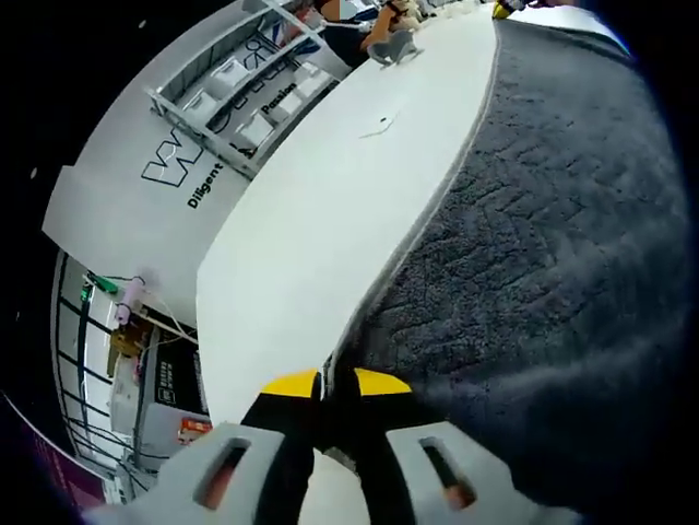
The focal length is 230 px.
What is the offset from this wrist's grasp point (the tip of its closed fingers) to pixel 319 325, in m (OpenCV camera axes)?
(-0.016, -0.001, 0.060)

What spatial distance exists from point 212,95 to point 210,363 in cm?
214.2

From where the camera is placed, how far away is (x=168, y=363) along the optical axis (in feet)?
4.57

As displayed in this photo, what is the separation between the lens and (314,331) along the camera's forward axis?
0.18 m

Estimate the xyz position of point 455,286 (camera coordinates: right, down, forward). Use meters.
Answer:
(0.063, 0.012, 0.117)

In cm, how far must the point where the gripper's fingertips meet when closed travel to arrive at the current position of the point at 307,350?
6.4

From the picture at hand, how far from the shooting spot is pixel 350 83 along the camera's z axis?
65.4 cm

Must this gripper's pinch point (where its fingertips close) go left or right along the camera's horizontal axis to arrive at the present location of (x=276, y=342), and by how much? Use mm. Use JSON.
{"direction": "left", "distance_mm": 62}

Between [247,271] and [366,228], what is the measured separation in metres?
0.23

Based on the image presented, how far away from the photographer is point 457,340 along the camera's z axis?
10.2cm

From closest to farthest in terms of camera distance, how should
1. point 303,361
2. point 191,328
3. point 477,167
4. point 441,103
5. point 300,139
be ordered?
point 477,167
point 303,361
point 441,103
point 300,139
point 191,328

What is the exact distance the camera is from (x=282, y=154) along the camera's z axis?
632mm

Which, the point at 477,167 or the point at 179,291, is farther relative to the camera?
the point at 179,291

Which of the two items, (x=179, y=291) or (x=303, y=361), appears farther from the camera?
(x=179, y=291)

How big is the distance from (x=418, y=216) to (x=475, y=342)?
0.10 metres

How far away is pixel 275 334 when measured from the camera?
0.720 ft

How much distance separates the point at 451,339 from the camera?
0.10 metres

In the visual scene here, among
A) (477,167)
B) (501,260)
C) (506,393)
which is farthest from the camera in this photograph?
(477,167)

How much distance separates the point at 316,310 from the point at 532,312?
0.16m

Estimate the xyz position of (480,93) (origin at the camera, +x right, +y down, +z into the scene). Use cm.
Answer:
(16.5, -20.4, 17.9)

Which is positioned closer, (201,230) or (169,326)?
(169,326)

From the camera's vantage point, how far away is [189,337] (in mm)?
1814

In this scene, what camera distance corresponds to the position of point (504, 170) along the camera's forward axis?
4.79 inches

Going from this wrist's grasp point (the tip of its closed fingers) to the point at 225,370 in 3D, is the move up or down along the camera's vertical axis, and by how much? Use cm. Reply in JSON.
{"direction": "down", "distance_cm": 9.2}

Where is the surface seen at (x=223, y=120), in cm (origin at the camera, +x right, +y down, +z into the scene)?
(-122.8, -148.8, 180.5)

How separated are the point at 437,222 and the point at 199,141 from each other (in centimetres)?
246.0

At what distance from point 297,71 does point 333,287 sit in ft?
8.01
